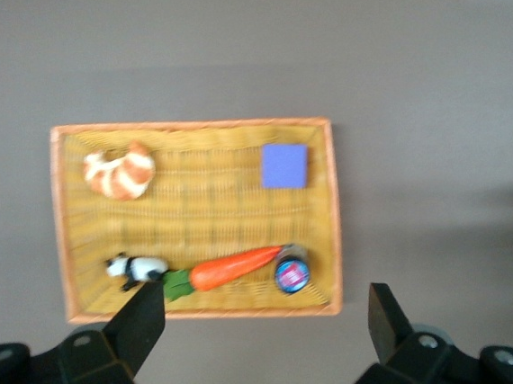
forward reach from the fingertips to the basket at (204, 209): 385 mm.
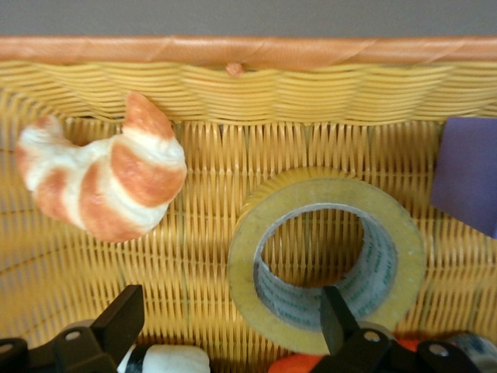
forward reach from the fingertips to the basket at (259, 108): 30 mm.
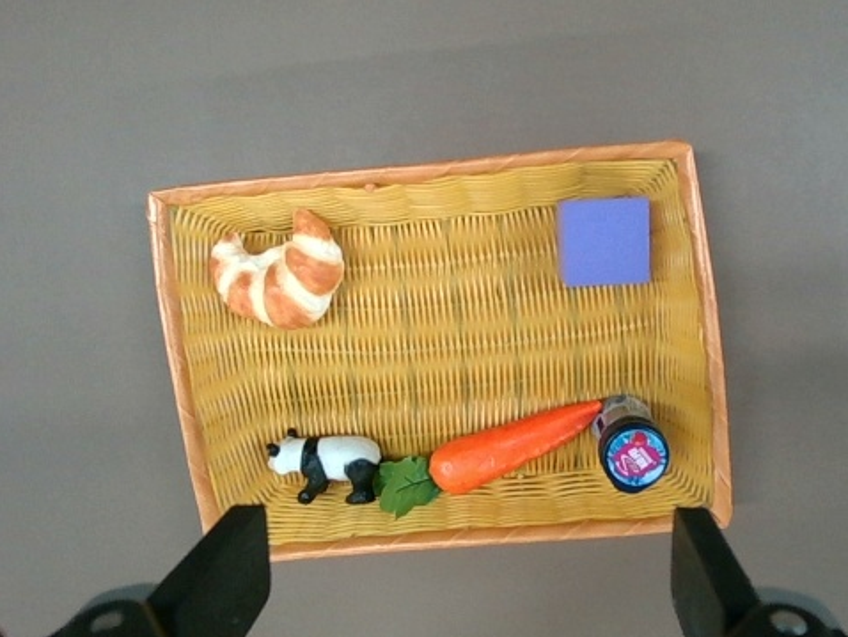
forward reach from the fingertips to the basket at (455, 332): 389 mm.
